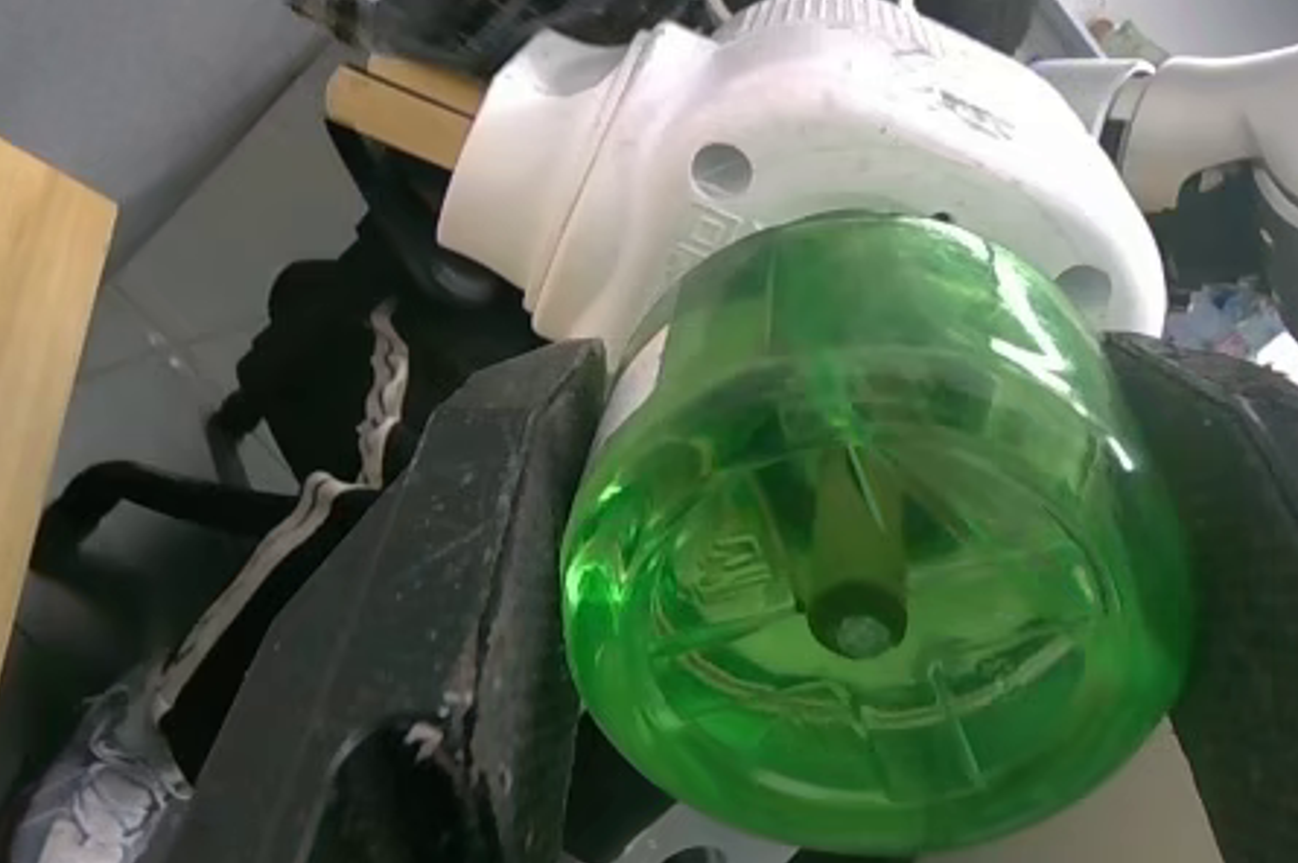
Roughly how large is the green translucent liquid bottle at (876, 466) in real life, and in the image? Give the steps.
Actual size ≈ 4.7 cm
Edges: (876, 217), (876, 852)
Size in pixels = 852 − 217 = 635 px
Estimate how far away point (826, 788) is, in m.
0.08
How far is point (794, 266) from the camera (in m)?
0.09
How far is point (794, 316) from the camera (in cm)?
8.0
